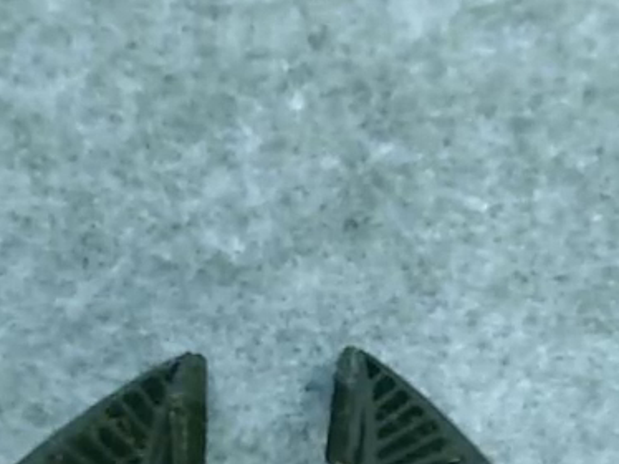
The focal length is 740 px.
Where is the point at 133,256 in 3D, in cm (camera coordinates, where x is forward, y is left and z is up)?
(11.6, 2.8, -0.4)

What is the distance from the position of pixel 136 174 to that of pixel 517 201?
0.202 feet

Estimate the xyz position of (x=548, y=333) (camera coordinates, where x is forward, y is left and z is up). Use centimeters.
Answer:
(12.9, -4.0, -1.7)

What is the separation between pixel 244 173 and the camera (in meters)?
0.117

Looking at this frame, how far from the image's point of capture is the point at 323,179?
119 mm

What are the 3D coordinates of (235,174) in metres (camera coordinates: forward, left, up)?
(0.117, 0.012, 0.009)

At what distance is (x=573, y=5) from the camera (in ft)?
0.400

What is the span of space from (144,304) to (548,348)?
0.223ft

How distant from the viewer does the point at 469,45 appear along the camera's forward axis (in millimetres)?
120

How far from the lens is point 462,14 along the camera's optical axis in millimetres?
120

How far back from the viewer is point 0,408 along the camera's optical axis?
0.115 metres

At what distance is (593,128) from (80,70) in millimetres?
82

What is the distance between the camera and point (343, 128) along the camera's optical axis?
11.9cm

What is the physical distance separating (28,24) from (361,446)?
0.078 m

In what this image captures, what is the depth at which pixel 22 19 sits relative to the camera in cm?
11.0

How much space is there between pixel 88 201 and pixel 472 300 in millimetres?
64

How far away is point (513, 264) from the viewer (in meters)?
0.126

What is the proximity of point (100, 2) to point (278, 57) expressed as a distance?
0.028 metres
